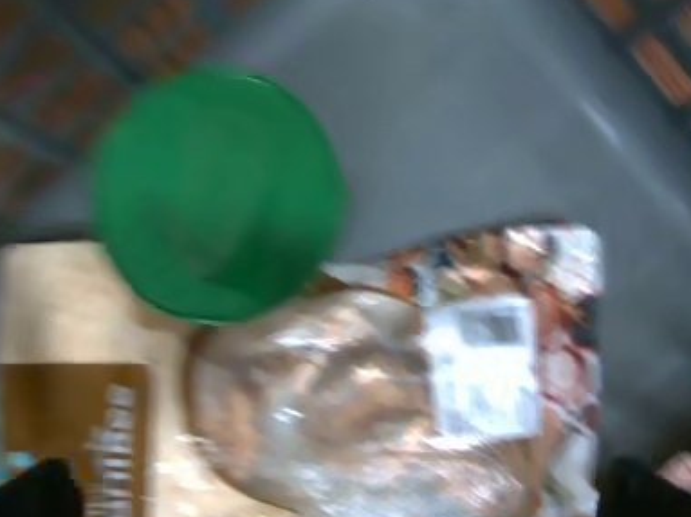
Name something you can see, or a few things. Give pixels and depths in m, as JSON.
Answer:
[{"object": "round green lid", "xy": [219, 191], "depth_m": 0.149}, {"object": "white barcode label", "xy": [486, 337], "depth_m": 0.210}, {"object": "brown package", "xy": [71, 408], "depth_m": 0.195}]

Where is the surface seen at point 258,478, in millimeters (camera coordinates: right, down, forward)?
(-31, 77, 201)

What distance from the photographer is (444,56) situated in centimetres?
23.2

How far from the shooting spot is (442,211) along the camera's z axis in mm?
233

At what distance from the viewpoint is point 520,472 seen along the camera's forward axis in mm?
204

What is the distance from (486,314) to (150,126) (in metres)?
0.131

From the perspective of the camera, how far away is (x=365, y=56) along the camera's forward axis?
0.231 m

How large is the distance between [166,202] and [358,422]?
10.8 centimetres

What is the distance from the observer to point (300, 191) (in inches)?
5.86

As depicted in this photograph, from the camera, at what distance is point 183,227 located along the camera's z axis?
0.149m

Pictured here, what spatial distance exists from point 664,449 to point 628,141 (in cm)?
11.9

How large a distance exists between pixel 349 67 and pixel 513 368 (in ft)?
0.422

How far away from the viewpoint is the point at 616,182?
0.234m

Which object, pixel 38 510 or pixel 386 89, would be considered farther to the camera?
pixel 386 89

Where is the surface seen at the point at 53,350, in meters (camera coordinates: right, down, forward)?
(-0.104, 0.033, 0.200)

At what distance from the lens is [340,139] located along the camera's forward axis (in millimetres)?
232

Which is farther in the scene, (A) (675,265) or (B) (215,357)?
(A) (675,265)
